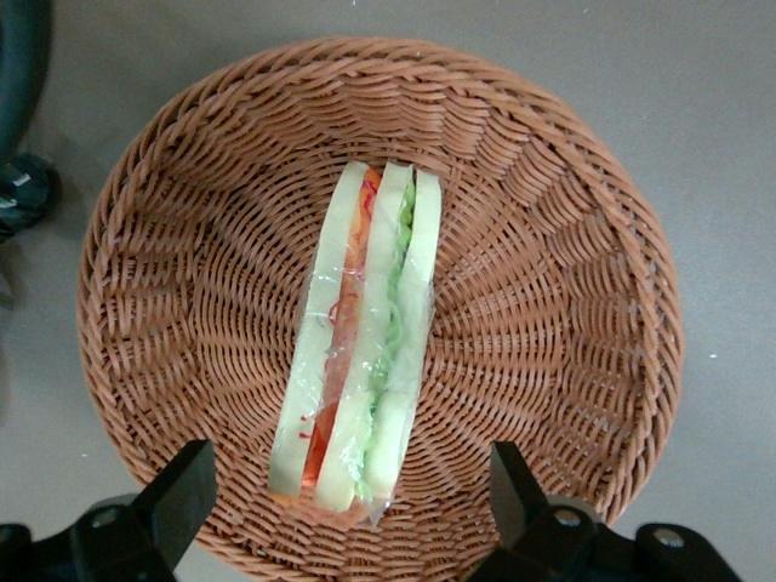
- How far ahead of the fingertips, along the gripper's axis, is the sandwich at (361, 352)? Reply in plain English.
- Counting only the direction the gripper points, the sandwich at (361, 352) is ahead of the jaw tips by 0.7 inches.
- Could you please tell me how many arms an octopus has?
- An octopus has eight arms.
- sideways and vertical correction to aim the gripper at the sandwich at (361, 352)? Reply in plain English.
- The alignment correction needed for the sandwich at (361, 352) in the end effector's frame is 0.0 inches right and 1.2 inches up.
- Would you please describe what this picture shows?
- A plastic-wrapped sandwich with orange-red and green fillings lies in a round, brown woven basket on a grey surface, with two black gripper jaws at the bottom of the view.
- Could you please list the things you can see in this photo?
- Wicker basket, wrapped sandwich, black gripper jaws, dark object at the left edge
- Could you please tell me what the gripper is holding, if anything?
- It isn't holding anything.
